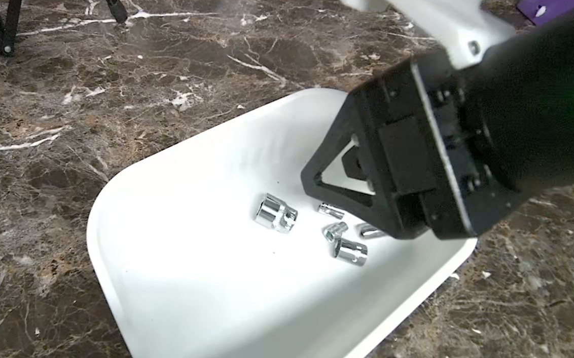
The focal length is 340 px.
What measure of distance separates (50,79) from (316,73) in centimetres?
30.1

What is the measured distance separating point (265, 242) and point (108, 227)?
122 millimetres

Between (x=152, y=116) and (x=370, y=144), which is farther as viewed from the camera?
(x=152, y=116)

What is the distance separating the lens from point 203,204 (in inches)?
10.75

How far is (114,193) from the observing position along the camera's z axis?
0.647 feet

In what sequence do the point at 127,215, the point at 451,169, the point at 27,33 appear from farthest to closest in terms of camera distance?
the point at 27,33
the point at 127,215
the point at 451,169

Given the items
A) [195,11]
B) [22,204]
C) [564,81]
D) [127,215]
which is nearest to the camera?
[564,81]

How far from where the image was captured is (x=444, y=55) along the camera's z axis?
0.147 metres

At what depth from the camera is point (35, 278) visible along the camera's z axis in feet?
0.702

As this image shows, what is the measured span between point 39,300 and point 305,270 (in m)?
0.193

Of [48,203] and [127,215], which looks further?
[48,203]

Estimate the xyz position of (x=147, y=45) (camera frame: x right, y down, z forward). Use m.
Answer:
(-0.170, -0.151, 0.390)

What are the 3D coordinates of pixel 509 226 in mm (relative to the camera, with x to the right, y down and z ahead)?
(195, 41, 352)

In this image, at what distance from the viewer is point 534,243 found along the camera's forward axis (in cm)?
34.7

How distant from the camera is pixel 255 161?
11.60 inches

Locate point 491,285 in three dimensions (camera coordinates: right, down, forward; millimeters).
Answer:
(159, 81, 310)

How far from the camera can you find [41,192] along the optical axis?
9.87 inches

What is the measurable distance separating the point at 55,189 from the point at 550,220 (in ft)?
1.467

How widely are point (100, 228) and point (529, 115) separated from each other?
202 mm

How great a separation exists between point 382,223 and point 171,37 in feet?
1.158

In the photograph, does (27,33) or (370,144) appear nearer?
(370,144)

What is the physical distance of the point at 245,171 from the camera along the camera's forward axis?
11.49 inches

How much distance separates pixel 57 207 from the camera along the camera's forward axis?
0.813 ft
